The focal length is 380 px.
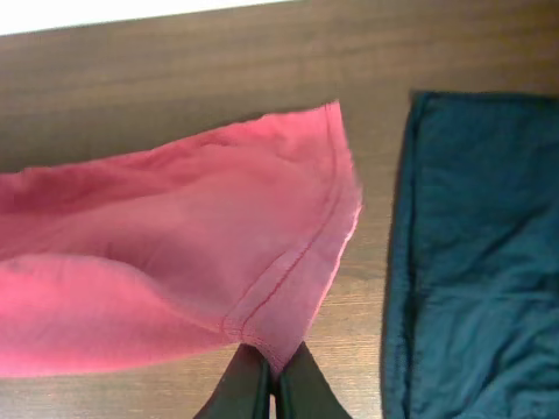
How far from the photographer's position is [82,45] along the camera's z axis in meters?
0.576

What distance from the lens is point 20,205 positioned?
0.490 metres

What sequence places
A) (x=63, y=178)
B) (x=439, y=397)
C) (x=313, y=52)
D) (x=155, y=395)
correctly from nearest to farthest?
(x=439, y=397) < (x=155, y=395) < (x=63, y=178) < (x=313, y=52)

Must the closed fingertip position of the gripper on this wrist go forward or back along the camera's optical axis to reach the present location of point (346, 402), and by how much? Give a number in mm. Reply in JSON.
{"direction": "forward", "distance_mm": 326}

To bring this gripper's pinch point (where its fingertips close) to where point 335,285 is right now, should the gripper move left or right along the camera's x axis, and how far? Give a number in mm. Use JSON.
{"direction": "right", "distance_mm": 70}

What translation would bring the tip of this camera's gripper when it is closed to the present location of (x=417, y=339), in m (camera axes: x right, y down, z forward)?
(0.149, 0.104, 0.310)

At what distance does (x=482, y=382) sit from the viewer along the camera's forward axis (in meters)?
0.397

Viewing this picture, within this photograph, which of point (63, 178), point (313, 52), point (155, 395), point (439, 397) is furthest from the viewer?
point (313, 52)

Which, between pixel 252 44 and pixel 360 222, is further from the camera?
pixel 252 44

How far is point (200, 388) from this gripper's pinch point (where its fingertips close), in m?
0.390

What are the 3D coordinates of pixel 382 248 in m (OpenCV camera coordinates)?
(0.126, 0.048, 0.464)

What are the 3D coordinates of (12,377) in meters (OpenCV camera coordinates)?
(-0.324, 0.204, 0.448)

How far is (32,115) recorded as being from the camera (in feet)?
1.798

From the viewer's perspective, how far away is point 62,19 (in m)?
0.573

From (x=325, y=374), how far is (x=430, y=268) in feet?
0.554

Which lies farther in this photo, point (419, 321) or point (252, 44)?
point (252, 44)

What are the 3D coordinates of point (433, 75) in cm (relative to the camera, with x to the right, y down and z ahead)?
(21.3, -18.6, 52.4)

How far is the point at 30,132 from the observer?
54.1cm

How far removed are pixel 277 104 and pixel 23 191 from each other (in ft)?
1.189

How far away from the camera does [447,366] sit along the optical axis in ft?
1.313

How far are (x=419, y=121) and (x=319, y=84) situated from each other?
0.476 feet

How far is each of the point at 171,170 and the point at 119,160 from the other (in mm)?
78

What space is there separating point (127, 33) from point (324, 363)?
55.3 cm

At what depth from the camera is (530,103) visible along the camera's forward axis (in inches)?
19.51

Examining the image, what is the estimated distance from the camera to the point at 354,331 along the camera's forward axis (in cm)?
44.0

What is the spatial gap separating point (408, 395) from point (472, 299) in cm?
12.4
